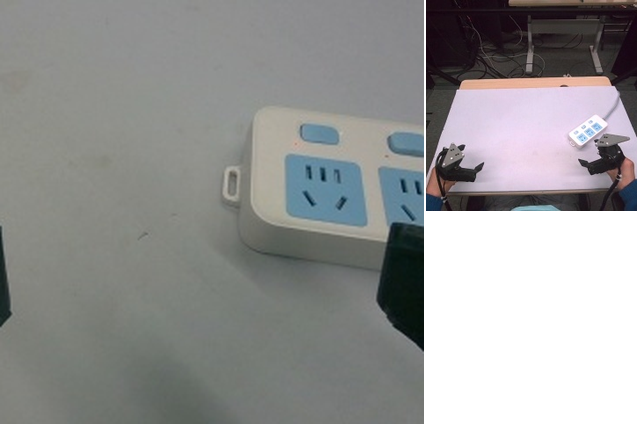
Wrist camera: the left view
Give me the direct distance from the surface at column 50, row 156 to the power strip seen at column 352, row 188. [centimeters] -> Straight-line distance, the surface at column 50, row 156 to the power strip seen at column 352, row 188: 15.2 cm.
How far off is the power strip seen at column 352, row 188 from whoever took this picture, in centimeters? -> Measured from the camera, the power strip seen at column 352, row 188 is 17.9 cm away.
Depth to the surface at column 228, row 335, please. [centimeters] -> Looking through the camera, the surface at column 228, row 335 is about 16.6 cm away.
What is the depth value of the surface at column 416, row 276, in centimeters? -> The distance from the camera to the surface at column 416, row 276 is 8.6 cm.
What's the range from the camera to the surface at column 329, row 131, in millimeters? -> Measured from the camera, the surface at column 329, row 131 is 195 mm away.
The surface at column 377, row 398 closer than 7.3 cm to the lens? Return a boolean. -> False
